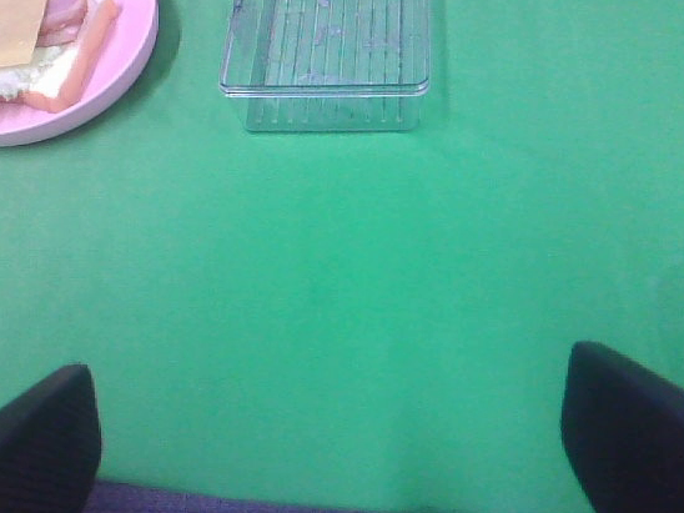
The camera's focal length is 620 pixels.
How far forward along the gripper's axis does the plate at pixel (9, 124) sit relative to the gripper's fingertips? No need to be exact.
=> I'd say 34 centimetres.
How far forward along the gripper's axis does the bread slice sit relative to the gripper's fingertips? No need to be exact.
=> I'd say 34 centimetres.
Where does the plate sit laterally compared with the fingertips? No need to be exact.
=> Looks like 21 centimetres left.
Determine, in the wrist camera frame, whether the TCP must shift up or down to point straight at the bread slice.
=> Go up.
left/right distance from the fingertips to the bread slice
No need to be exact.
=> Close to 17 centimetres left.
